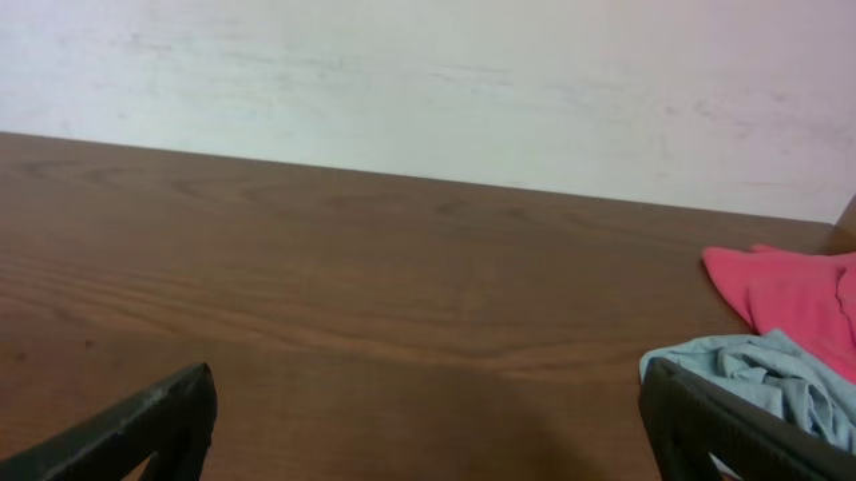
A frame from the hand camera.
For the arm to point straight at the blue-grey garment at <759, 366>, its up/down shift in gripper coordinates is 130 mm down.
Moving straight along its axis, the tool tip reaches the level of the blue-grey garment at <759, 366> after 160 mm.
